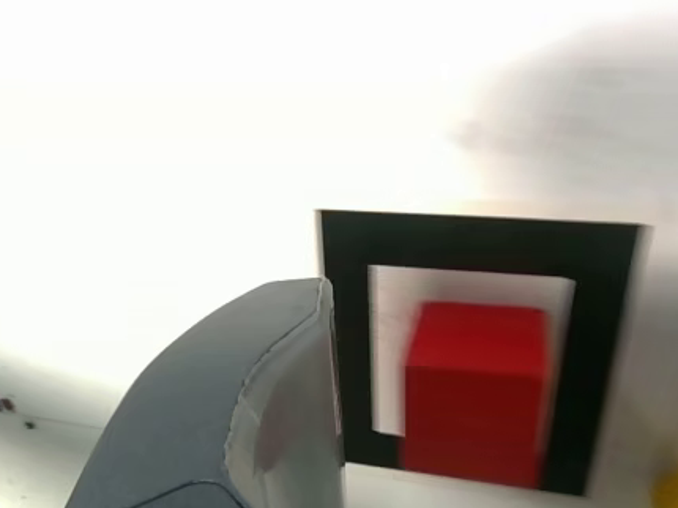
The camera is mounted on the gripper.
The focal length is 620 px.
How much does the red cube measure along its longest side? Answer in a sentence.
Measured along its longest side, the red cube is about 5.4 centimeters.
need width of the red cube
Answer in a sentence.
The span of the red cube from edge to edge is 3.7 centimeters.
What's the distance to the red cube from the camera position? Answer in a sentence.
The camera is separated from the red cube by 16.9 centimeters.
